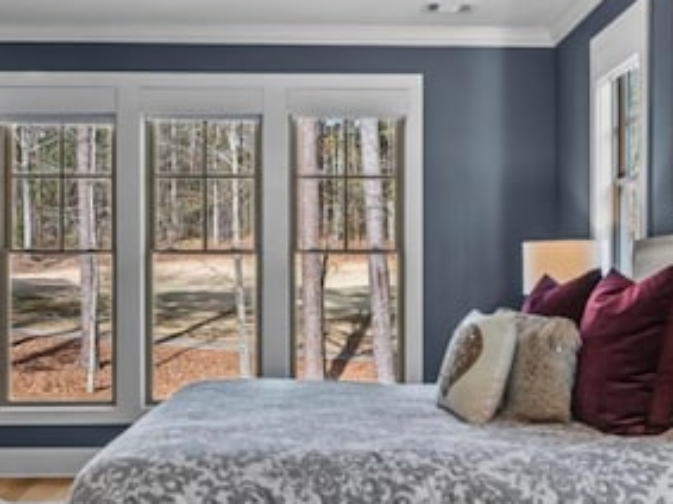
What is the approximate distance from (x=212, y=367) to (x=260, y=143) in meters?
1.45

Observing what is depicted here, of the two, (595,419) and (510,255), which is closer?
(595,419)

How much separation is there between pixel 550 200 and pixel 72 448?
11.0ft

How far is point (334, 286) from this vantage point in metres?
4.91

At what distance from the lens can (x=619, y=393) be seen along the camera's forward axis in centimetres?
204

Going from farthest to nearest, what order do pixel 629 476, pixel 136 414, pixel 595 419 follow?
pixel 136 414, pixel 595 419, pixel 629 476

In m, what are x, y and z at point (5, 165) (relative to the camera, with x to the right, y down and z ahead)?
(-2.08, -0.54, 4.89)

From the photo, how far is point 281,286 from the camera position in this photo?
4.78 meters

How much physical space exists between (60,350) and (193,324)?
0.87 metres

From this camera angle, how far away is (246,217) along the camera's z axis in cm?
489

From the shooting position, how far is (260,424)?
2032mm

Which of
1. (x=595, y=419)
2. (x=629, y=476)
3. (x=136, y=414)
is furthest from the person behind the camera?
(x=136, y=414)

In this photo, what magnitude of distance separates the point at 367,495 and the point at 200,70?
12.2 feet

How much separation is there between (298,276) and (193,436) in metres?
3.01

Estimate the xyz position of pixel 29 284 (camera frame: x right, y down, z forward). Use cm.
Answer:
(-194, 21, 488)

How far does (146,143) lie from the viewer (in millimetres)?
4860

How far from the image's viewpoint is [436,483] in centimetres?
164

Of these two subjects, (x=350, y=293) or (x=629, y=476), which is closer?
(x=629, y=476)

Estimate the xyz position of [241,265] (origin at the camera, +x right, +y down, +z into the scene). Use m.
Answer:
(-0.60, 0.09, 4.87)

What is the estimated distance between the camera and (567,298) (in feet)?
8.51

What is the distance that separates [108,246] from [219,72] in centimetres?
129

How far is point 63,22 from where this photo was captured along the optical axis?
4.69 m

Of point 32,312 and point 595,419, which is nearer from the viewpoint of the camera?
point 595,419
